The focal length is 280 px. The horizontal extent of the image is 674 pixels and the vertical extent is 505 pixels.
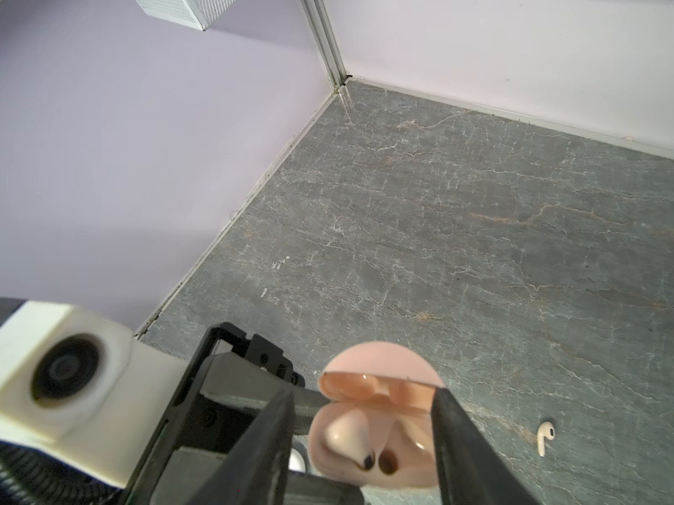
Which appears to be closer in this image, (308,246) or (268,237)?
(308,246)

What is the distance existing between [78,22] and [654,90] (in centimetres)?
74.5

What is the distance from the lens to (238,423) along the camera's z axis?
150mm

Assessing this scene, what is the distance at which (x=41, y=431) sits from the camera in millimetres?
90

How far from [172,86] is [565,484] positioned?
0.712 metres

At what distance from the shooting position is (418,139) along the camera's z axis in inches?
20.55

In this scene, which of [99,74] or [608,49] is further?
[99,74]

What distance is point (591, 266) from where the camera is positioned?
34.2 centimetres

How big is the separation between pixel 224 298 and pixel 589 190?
0.604m

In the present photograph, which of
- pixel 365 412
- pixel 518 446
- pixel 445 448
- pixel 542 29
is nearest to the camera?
pixel 445 448

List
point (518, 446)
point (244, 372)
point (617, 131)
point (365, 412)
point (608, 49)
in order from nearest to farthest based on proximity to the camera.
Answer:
point (365, 412) < point (244, 372) < point (518, 446) < point (608, 49) < point (617, 131)

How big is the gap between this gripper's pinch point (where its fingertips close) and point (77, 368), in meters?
0.096

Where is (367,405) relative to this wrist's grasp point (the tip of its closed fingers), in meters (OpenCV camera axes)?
(0.003, 0.003, 0.007)

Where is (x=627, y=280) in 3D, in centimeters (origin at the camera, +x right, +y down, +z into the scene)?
(36.0, 3.3, 32.2)

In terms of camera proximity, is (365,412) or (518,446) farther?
(518,446)

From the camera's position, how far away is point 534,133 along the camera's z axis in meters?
0.444

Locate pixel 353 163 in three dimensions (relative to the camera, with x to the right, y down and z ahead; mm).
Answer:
(35, -164, 554)

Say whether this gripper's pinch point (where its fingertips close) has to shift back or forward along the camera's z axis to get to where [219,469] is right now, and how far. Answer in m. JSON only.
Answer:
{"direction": "back", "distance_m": 0.029}

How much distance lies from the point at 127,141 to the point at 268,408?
51.7cm

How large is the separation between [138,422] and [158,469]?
0.020 m

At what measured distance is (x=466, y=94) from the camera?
52.1 cm

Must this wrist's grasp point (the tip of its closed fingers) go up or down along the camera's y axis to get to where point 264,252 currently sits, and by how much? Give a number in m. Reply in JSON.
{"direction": "up", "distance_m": 0.050}

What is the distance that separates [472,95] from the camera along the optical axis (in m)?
0.516

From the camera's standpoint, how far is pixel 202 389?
0.138 metres

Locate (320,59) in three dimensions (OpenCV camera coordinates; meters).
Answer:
(-0.037, -0.420, 0.656)

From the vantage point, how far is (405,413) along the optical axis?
0.100 metres

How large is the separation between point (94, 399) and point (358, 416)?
92mm
